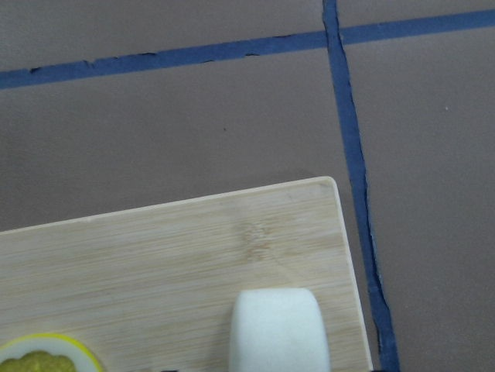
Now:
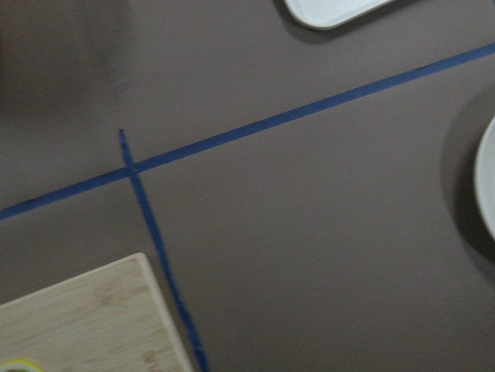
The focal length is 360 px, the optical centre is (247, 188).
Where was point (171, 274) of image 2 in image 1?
[371, 229]
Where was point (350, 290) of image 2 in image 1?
out of view
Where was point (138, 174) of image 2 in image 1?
[344, 47]
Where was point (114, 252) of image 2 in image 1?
[277, 168]
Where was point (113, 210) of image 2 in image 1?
[289, 97]
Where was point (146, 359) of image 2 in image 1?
out of view
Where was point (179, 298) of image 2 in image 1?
[380, 275]
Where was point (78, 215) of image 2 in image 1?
[228, 92]
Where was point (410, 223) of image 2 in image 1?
out of view
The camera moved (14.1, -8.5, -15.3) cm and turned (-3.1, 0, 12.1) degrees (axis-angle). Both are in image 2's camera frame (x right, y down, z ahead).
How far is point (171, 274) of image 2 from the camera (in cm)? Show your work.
Match in image 1: (371, 229)
Lens distortion: small
Without the rotation = (371, 229) rotated by (3.1, 0, -12.1) degrees = (374, 183)
Parallax in x = 374 - 171 = 203 px
Pixels from centre = 374 - 247 = 127 px
Depth = (focal length * move right - pixels from centre * move ahead) / parallax = (360 * 14.1 - 127 * (-15.3)) / 203 = (5076 - (-1943.1)) / 203 = 7019.1 / 203 = 34.6 cm
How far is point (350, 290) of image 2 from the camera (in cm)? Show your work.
Match in image 1: out of view, so can't triangulate
Depth ~ 34.4 cm
